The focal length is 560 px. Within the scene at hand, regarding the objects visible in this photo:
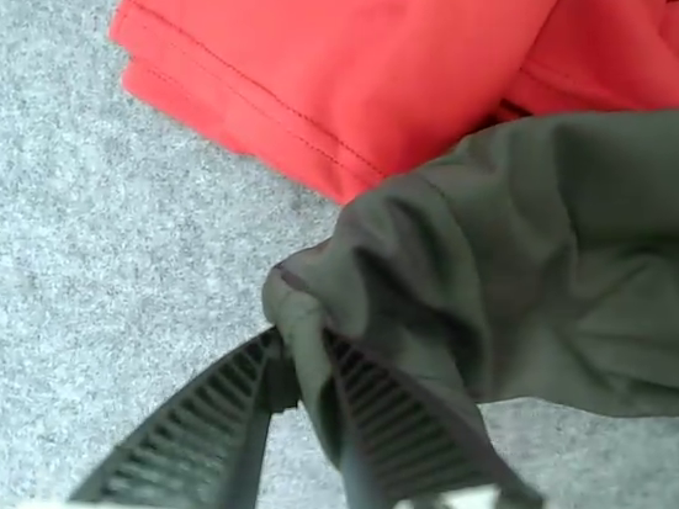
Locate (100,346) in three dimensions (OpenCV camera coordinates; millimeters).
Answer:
(-109, 42, 254)

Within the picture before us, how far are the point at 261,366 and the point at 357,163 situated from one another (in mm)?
99

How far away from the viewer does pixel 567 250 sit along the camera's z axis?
17.5 centimetres

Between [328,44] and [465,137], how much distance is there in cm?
5.4

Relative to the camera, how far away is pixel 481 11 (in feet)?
0.54

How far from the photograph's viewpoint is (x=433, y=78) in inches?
6.87

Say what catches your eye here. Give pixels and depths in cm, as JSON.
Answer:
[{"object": "dark shirt", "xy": [532, 258], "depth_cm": 17.5}]

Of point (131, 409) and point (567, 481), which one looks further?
point (131, 409)

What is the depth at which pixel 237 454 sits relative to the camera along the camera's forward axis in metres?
0.09

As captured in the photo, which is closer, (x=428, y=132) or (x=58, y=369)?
(x=428, y=132)

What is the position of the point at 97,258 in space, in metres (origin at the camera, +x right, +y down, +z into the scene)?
(-0.108, 0.002, 0.248)

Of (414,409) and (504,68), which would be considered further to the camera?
(504,68)

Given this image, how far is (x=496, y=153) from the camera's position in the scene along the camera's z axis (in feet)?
0.53

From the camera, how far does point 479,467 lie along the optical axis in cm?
8.5

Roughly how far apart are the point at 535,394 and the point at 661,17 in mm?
127

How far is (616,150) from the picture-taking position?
16.0 centimetres

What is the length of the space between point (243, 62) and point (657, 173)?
0.14m

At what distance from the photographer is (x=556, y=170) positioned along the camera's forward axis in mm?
164
